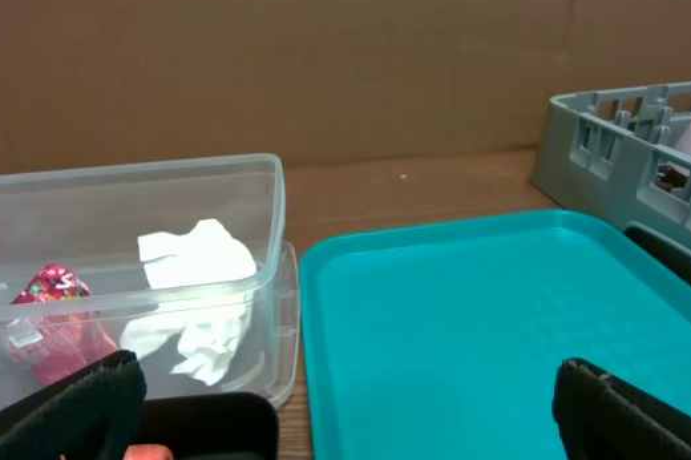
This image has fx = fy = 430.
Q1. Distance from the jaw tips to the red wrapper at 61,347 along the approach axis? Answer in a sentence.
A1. Counting only the direction the gripper points, the red wrapper at 61,347 is ahead of the jaw tips by 11.1 centimeters.

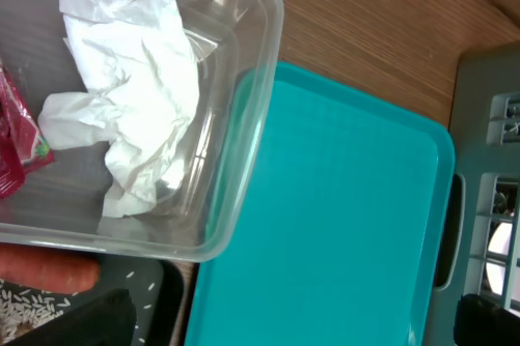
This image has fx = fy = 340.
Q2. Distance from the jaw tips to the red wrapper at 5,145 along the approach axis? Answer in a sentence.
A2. Counting only the direction the gripper points, the red wrapper at 5,145 is ahead of the jaw tips by 13.4 centimeters.

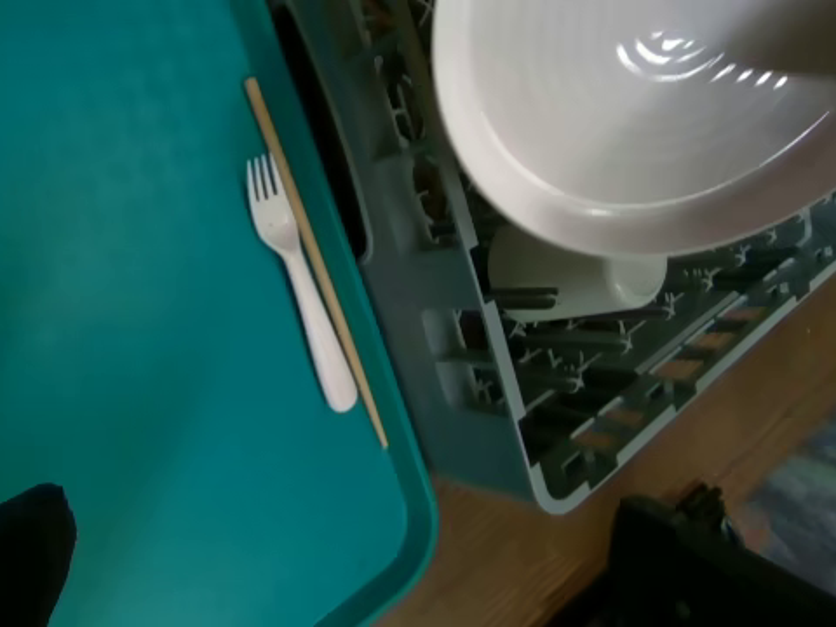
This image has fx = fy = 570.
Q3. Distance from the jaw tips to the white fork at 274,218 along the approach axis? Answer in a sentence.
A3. Counting only the direction the gripper points, the white fork at 274,218 is ahead of the jaw tips by 24.5 centimeters.

